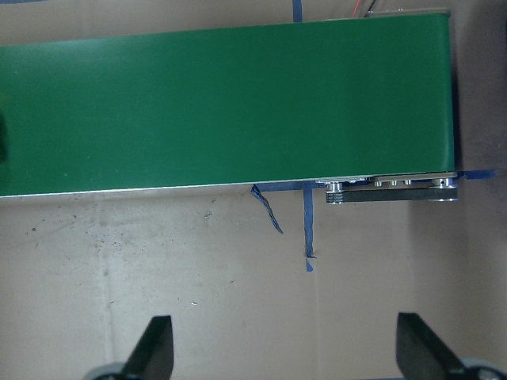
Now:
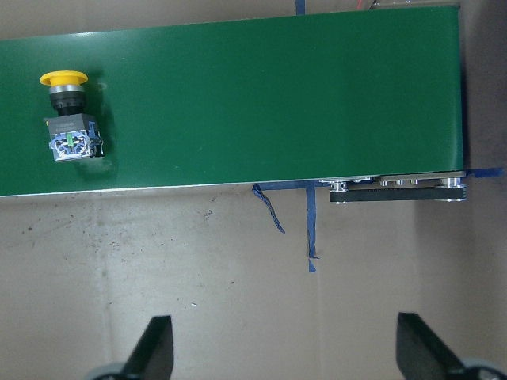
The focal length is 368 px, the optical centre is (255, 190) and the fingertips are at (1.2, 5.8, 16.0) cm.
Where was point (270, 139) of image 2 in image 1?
[269, 141]
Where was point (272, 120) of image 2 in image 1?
[271, 123]
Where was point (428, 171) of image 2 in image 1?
[420, 171]
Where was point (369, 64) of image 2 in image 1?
[365, 69]
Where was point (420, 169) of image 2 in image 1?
[413, 170]
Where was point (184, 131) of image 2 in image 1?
[185, 133]
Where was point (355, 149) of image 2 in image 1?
[350, 150]
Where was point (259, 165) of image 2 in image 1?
[259, 166]
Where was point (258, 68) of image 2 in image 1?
[258, 73]
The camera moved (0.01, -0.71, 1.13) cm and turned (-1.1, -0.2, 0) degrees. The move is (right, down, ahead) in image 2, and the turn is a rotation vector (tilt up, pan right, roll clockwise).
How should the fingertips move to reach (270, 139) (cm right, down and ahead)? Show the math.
Match in image 1: (269, 141)
Lens distortion: small
Corrected for the turn = (269, 141) rotated by (1.1, 0.2, 0) degrees = (270, 134)
Shift in y = 134 − 139 = -5 px, too small to triangulate
Depth by eye ≈ 34.4 cm
Right of the camera = (x − centre x) × depth ÷ focal length = (270 − 255) × 34.4 ÷ 368 = 1.4 cm
Down from the camera = (y − centre y) × depth ÷ focal length = (139 − 190) × 34.4 ÷ 368 = -4.8 cm
Offset = (right, down, depth) − fingertips = (1.4, -4.8, 34.4) − (1.2, 5.8, 16.0) = (0.2, -10.6, 18.4) cm
Would closing now pinch that exact spot? no
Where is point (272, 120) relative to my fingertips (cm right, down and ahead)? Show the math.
Match in image 1: (271, 123)
Lens distortion: small
Corrected for the turn = (271, 123) rotated by (1.1, 0.2, 0) degrees = (272, 116)
Shift in y = 116 − 120 = -4 px, too small to triangulate
Depth by eye ≈ 34.3 cm
Right of the camera = (x − centre x) × depth ÷ focal length = (272 − 255) × 34.3 ÷ 368 = 1.6 cm
Down from the camera = (y − centre y) × depth ÷ focal length = (120 − 190) × 34.3 ÷ 368 = -6.5 cm
Offset = (right, down, depth) − fingertips = (1.6, -6.5, 34.3) − (1.2, 5.8, 16.0) = (0.4, -12.3, 18.3) cm
Would closing now pinch that exact spot? no
